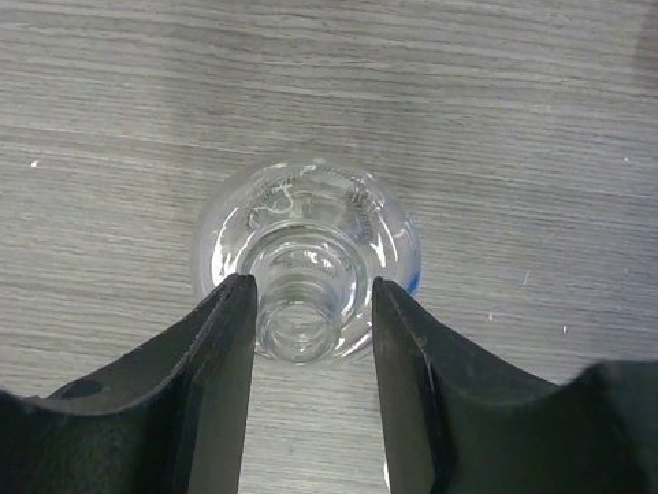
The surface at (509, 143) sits 21.3 cm from the camera.
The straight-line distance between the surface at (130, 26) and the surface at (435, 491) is 19.3 cm.
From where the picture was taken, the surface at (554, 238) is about 22.8 cm away.
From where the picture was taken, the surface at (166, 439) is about 6.3 cm away.
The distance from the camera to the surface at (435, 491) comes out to 7.2 cm.
